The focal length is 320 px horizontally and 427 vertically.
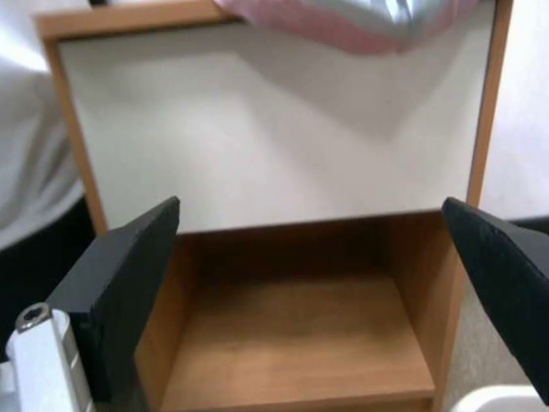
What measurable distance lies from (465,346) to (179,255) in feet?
1.637

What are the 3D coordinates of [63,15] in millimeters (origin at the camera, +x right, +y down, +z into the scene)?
(-157, -107, 239)

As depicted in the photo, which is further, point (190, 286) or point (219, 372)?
point (190, 286)

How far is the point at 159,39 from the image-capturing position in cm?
25.4

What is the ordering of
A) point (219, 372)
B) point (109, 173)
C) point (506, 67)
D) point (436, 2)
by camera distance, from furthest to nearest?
point (506, 67) > point (219, 372) > point (109, 173) > point (436, 2)

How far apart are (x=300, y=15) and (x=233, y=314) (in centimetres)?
41.4

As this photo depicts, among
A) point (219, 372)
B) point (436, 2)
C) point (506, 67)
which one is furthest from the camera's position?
point (506, 67)

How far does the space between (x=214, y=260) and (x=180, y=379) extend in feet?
0.703

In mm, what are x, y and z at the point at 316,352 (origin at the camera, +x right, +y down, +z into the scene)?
(61, 161, 471)

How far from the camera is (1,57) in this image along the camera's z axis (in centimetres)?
28.9

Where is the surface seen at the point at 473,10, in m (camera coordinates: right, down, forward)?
(0.157, -0.116, 0.245)

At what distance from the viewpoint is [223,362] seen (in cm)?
47.4

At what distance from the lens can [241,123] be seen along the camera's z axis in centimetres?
28.0

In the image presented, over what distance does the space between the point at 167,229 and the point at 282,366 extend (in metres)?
0.385

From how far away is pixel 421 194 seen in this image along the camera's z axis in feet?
1.004

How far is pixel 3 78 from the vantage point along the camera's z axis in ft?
0.948

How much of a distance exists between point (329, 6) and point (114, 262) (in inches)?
6.54

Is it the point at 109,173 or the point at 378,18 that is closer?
the point at 378,18

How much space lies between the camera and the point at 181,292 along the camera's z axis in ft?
1.731

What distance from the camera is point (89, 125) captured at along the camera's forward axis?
0.929 ft

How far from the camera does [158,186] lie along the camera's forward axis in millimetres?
303

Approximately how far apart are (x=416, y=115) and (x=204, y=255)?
483 millimetres

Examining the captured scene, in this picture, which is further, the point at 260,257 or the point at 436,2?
the point at 260,257
